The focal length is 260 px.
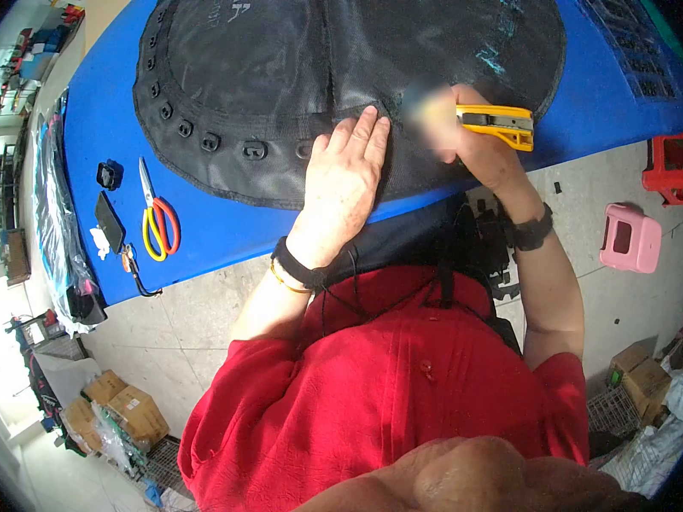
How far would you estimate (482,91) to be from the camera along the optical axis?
0.257m

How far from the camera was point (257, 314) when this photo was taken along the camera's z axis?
1.072ft

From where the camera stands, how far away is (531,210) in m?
0.229

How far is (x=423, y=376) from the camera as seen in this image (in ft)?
0.668

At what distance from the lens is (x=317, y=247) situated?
285 millimetres

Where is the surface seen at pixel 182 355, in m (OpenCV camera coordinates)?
(-1.159, 0.743, 1.570)

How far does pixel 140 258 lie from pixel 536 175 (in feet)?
4.513

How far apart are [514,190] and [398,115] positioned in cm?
16.8

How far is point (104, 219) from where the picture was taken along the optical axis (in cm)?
46.1

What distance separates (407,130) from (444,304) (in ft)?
0.797

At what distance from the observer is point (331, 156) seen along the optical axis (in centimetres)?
26.3

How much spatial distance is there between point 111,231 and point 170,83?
1.246 feet

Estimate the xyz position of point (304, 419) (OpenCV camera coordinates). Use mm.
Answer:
(-29, 133, 182)

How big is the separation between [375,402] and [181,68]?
594mm

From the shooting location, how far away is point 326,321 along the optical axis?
1.230 ft

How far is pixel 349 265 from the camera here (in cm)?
41.6

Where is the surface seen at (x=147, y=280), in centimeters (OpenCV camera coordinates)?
(-42.2, 5.8, 45.7)
